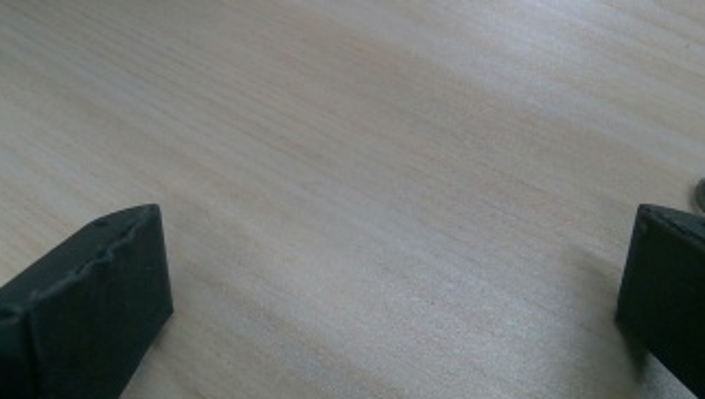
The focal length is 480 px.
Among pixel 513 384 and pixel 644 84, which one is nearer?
pixel 513 384

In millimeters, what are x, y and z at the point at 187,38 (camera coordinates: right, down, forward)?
(-47, -46, 133)

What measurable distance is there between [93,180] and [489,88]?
0.104 meters

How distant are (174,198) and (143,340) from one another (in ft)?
0.147

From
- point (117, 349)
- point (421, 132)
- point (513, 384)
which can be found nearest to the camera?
point (117, 349)

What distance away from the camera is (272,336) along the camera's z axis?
100 millimetres

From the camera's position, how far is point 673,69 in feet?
0.429

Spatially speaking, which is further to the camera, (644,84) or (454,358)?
(644,84)

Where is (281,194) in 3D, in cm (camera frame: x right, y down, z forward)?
(-1.7, -0.1, 11.3)

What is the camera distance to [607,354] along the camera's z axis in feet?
0.325

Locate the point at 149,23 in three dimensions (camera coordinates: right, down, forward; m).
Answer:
(-0.059, -0.051, 0.136)

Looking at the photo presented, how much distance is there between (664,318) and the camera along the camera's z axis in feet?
0.257

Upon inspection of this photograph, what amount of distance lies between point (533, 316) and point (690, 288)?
0.034m

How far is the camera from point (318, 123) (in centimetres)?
12.2

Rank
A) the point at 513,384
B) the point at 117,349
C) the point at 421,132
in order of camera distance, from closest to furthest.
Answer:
the point at 117,349, the point at 513,384, the point at 421,132

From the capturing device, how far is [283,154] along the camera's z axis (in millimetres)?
118

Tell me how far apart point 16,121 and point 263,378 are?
9.2cm

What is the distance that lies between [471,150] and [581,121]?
0.031m

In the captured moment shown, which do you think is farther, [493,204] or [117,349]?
[493,204]

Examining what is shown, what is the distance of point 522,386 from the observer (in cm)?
9.6

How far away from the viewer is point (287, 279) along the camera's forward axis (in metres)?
0.105

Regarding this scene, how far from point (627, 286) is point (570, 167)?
3.8 cm

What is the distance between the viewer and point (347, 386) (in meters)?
0.096
